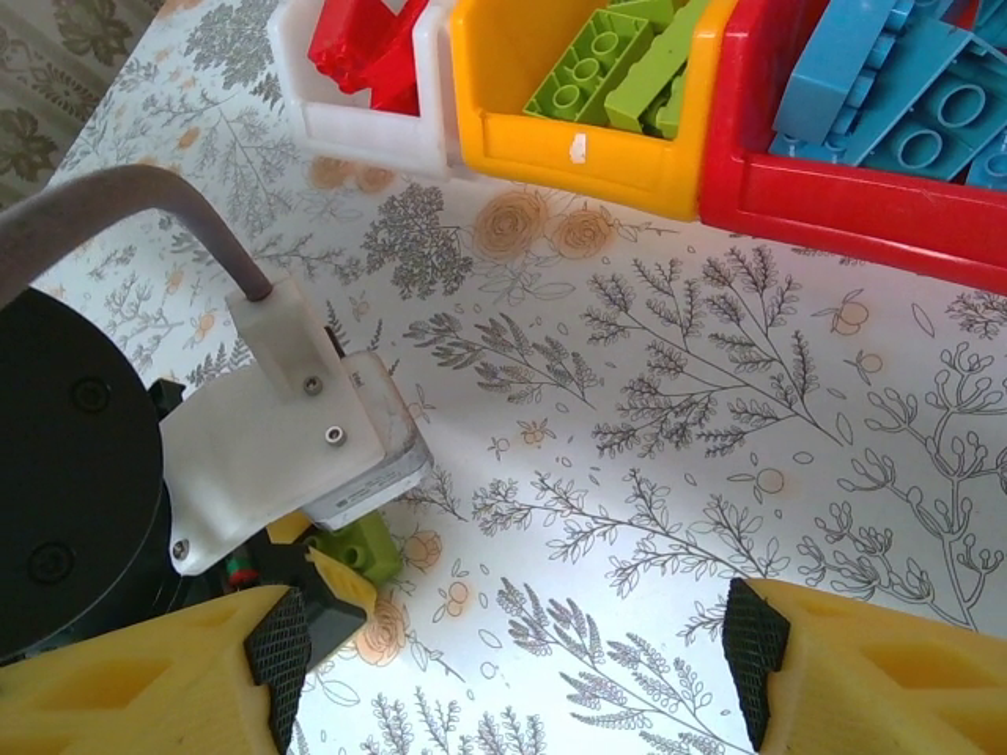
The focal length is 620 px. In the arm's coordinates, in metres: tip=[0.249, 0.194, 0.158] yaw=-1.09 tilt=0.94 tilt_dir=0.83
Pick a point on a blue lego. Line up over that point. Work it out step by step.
Blue lego: at (852, 43)
Spot straight below the gripper: (688, 630)
Offset right in the image ≈ 0.087 m
Offset up in the image ≈ 0.173 m
Image right, in the arm's axes = (cos(yaw), sin(yaw)) = (cos(-1.09), sin(-1.09)) = (0.462, -0.887)
Image up, in the arm's axes = (-sin(yaw), cos(yaw)) = (0.887, 0.462)
Move = offset right × image right + offset up × image up = 0.087 × (0.462, -0.887) + 0.173 × (0.887, 0.462) = (0.194, 0.003) m
New position = tip + move = (0.249, 0.194) + (0.194, 0.003) = (0.443, 0.197) m
Length of the move = √(0.194² + 0.003²) = 0.194 m
Lined up already (within 0.02 m)? 0.194 ≥ 0.02, so no
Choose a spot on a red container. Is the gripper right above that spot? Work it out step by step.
Red container: at (924, 227)
Spot straight below the gripper: (688, 630)
Offset right in the image ≈ 0.095 m
Offset up in the image ≈ 0.112 m
Image right, in the arm's axes = (cos(yaw), sin(yaw)) = (cos(-1.09), sin(-1.09)) = (0.462, -0.887)
Image up, in the arm's axes = (-sin(yaw), cos(yaw)) = (0.887, 0.462)
Move = offset right × image right + offset up × image up = 0.095 × (0.462, -0.887) + 0.112 × (0.887, 0.462) = (0.143, -0.033) m
New position = tip + move = (0.249, 0.194) + (0.143, -0.033) = (0.392, 0.161) m
Length of the move = √(0.143² + (-0.033)²) = 0.147 m
Lined up (within 0.02 m)? 0.147 ≥ 0.02, so no
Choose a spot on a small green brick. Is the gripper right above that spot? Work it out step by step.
Small green brick: at (614, 40)
Spot straight below the gripper: (688, 630)
Offset right in the image ≈ 0.005 m, after correcting for the viewing angle (in raw pixels, the point is left of the landing spot)
Offset up in the image ≈ 0.260 m
Image right, in the arm's axes = (cos(yaw), sin(yaw)) = (cos(-1.09), sin(-1.09)) = (0.462, -0.887)
Image up, in the arm's axes = (-sin(yaw), cos(yaw)) = (0.887, 0.462)
Move = offset right × image right + offset up × image up = 0.005 × (0.462, -0.887) + 0.260 × (0.887, 0.462) = (0.233, 0.116) m
New position = tip + move = (0.249, 0.194) + (0.233, 0.116) = (0.482, 0.310) m
Length of the move = √(0.233² + 0.116²) = 0.260 m
Lined up (within 0.02 m)? 0.260 ≥ 0.02, so no
